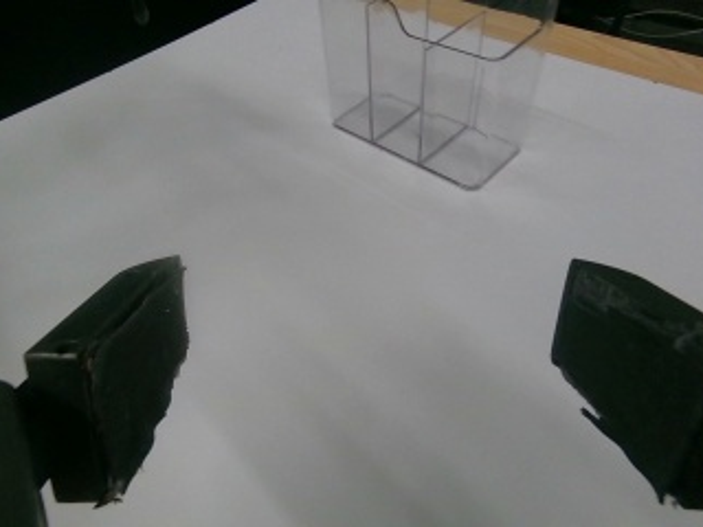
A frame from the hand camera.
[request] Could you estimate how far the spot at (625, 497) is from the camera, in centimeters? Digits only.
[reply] 18.9
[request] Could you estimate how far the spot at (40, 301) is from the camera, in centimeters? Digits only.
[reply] 26.6
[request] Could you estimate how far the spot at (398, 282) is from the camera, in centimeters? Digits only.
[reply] 26.1
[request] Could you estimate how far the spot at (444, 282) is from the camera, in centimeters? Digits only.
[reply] 25.9
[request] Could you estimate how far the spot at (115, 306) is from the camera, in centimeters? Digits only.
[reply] 7.2
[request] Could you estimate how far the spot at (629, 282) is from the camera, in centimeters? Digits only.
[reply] 8.2
